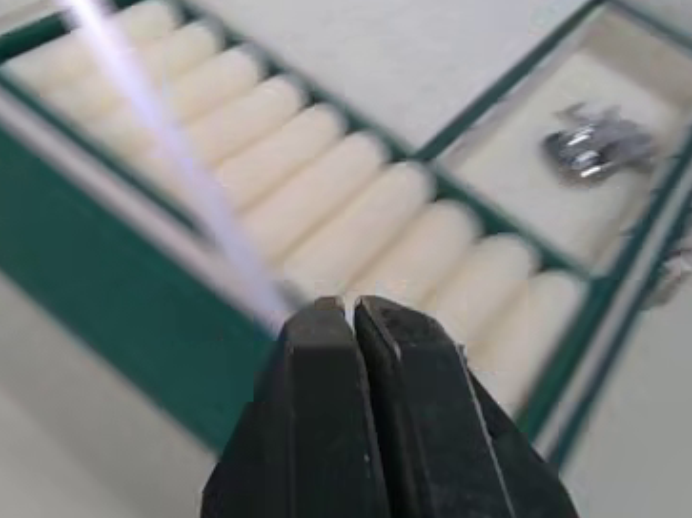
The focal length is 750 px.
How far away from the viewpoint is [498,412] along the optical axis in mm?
75

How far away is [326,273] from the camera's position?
0.166 m

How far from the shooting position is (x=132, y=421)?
0.624ft

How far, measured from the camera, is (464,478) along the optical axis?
0.063 meters

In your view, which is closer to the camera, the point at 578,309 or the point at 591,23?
the point at 578,309

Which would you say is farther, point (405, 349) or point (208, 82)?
point (208, 82)

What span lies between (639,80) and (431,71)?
0.314 feet

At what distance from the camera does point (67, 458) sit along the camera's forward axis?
179mm

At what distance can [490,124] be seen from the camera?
0.732 ft

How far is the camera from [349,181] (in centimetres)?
18.8

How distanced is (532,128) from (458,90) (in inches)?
1.09

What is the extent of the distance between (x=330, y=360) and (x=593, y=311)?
4.72 inches

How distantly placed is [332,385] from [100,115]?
128mm

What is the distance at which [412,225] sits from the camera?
18.7 cm

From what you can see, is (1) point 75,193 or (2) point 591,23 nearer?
(1) point 75,193

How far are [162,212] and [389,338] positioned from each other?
0.302 feet

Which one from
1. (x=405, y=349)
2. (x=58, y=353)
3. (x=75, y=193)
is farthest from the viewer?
(x=58, y=353)

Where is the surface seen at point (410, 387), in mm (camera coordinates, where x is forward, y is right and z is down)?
(71, 6, 12)

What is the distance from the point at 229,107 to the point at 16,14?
6.2cm

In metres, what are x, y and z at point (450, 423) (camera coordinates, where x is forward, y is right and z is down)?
(0.068, 0.009, 0.015)

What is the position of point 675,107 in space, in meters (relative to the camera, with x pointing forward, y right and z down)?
(0.273, 0.116, -0.054)

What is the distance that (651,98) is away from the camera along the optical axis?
274 millimetres

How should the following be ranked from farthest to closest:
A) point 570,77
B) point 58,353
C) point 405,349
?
point 570,77 > point 58,353 > point 405,349
